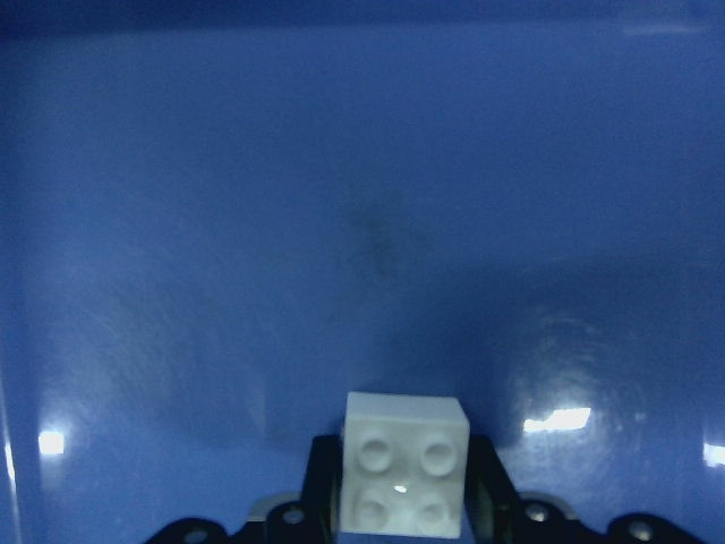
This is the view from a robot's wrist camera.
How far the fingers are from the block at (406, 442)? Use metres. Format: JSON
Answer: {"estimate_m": 0.021}
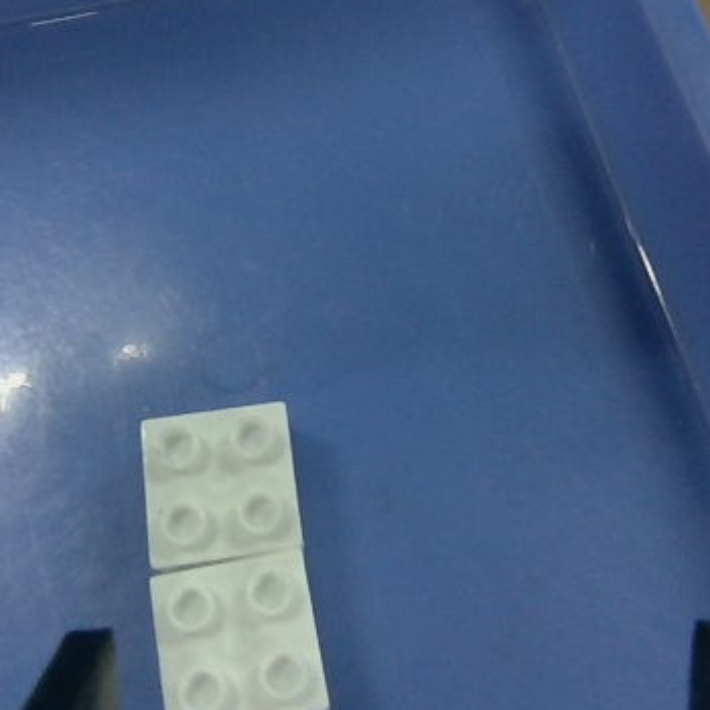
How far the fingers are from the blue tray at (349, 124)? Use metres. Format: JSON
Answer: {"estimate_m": 0.147}
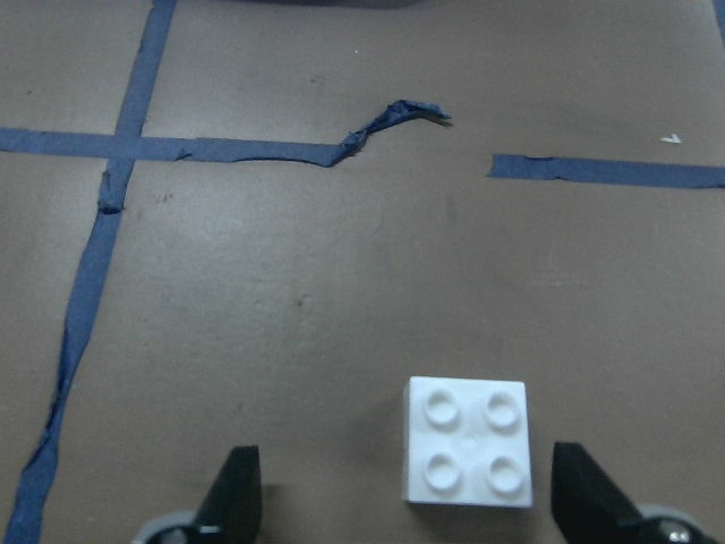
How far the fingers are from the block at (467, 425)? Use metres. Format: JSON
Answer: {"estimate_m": 0.030}
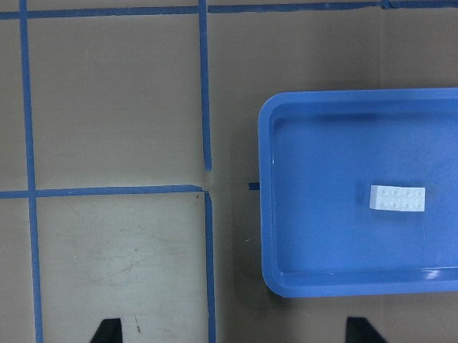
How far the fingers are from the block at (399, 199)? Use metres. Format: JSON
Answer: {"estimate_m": 0.406}
